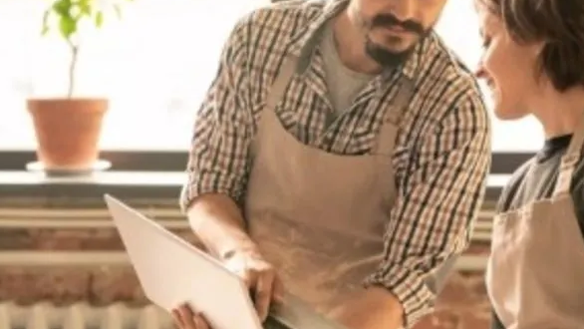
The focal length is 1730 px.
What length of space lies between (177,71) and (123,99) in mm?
157

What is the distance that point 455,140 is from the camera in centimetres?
267

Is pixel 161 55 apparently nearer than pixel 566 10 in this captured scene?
No

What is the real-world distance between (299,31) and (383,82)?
0.19m

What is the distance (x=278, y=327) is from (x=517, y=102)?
18.8 inches

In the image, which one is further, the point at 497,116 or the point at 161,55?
the point at 161,55

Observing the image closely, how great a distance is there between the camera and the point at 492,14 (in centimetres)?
215

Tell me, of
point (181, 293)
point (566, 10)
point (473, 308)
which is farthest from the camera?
point (473, 308)

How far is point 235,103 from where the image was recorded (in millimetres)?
2834

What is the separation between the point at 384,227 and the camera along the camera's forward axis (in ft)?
9.20

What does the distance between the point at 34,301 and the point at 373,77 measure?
1.73 m

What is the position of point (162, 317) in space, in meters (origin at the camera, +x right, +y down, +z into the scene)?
(-0.30, 0.36, 4.07)

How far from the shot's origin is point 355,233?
2.81 m

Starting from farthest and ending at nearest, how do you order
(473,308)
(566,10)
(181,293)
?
(473,308), (181,293), (566,10)

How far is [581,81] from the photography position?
6.95 feet

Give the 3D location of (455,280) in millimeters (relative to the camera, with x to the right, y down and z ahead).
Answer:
(381, 270, 4039)

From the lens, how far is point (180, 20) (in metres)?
4.32

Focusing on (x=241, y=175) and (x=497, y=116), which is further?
(x=241, y=175)

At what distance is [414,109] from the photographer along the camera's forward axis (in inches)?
107

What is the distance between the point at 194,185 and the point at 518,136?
1598 millimetres

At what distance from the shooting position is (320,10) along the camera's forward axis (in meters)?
2.85

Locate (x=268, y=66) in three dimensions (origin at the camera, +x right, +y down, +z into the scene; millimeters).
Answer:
(-38, -160, 2821)

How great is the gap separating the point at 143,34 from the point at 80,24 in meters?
0.17
